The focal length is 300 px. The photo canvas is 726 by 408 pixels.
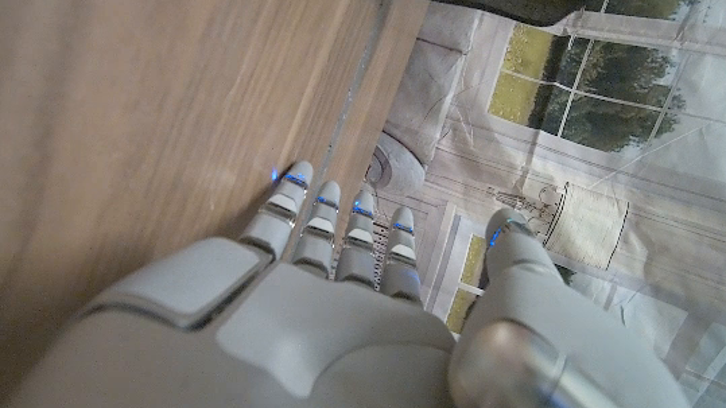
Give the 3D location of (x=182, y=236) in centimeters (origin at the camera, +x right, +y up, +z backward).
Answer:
(-6.7, -1.1, -11.3)

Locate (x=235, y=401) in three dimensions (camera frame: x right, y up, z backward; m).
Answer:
(-0.021, -0.030, -0.048)

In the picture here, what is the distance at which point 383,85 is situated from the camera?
389 millimetres

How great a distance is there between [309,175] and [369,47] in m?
0.15

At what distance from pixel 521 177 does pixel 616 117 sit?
0.17 m

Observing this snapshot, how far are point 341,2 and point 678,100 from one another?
570mm

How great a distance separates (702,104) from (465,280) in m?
0.43

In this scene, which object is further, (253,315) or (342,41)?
(342,41)

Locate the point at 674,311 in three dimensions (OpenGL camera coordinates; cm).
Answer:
(51.3, -16.4, -47.2)

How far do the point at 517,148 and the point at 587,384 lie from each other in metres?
0.53

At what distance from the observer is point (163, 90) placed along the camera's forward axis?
3.34 inches

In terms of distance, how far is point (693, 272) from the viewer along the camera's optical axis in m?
0.46

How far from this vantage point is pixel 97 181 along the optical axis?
0.249ft

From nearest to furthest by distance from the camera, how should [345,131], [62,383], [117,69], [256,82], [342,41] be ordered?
[62,383] < [117,69] < [256,82] < [342,41] < [345,131]

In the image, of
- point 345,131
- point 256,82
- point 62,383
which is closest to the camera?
point 62,383

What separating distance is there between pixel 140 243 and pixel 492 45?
0.58 metres

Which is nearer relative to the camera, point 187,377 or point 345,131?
point 187,377

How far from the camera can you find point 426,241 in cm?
52.6

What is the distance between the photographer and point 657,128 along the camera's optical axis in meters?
0.46

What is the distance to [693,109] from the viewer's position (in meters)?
0.45

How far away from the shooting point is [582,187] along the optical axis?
494 mm

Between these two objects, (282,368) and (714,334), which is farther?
(714,334)

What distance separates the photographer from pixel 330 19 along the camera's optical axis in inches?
6.70
